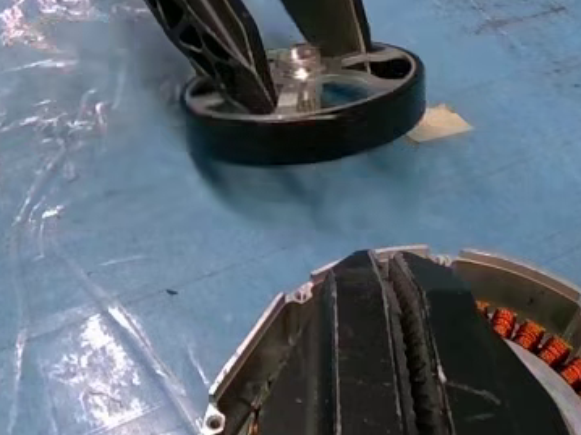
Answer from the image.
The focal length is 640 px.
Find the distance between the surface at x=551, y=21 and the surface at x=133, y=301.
approximately 24.2 centimeters

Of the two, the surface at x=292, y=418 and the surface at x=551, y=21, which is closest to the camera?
the surface at x=292, y=418

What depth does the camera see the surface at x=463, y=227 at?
approximately 20.7 centimeters

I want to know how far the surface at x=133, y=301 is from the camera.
approximately 18.3 centimeters

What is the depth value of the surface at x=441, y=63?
approximately 27.5 centimeters

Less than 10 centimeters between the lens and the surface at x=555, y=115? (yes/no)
no

